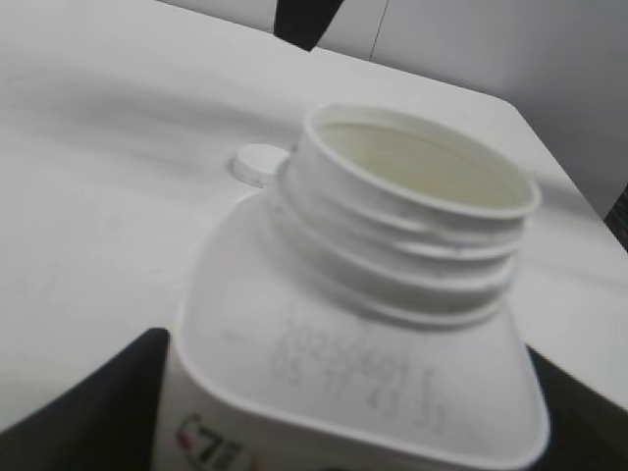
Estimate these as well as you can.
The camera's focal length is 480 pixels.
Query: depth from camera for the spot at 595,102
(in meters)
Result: About 0.627 meters.
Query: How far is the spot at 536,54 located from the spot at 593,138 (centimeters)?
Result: About 15.4 centimeters.
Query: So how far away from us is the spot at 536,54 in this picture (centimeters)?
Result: About 59.3 centimeters.
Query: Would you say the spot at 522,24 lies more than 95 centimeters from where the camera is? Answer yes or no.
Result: No.
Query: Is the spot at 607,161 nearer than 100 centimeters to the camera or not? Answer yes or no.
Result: Yes.
